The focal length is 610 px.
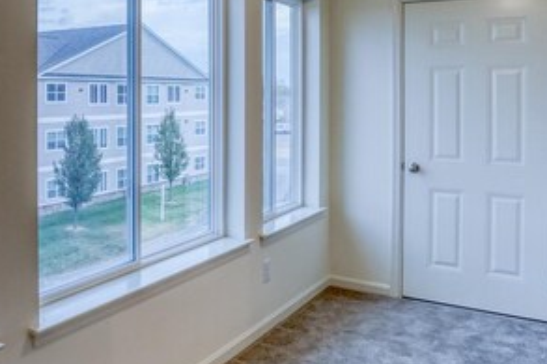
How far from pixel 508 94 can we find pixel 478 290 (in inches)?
51.0

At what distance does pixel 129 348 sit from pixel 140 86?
3.76ft

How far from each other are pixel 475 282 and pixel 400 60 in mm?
1551

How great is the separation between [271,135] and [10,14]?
229 centimetres

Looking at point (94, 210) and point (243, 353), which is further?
point (243, 353)

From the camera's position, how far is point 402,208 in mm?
4532

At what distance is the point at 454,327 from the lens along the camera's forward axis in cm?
408

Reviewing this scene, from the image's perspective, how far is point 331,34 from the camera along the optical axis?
14.8 ft

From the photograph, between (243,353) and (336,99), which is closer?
(243,353)

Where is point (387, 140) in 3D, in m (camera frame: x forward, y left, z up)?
(4.48, -0.77, 0.30)

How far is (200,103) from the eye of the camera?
3.23 metres

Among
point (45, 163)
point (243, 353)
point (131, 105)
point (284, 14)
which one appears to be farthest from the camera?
point (284, 14)

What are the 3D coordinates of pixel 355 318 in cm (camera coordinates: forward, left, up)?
(413, -49, -85)

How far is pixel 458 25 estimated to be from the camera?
13.8 ft

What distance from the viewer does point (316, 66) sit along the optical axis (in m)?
4.39

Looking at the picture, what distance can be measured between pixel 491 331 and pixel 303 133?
1672mm

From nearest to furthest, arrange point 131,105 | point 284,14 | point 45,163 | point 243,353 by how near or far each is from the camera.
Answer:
point 45,163
point 131,105
point 243,353
point 284,14

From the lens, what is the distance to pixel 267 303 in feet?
12.5

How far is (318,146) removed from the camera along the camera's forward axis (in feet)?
14.6

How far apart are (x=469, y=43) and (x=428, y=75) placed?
32cm

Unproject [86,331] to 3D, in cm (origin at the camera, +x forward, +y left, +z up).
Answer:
(231, 71, -57)

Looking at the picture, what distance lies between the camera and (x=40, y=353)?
2.10 metres

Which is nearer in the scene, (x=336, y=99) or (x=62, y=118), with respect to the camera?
(x=62, y=118)
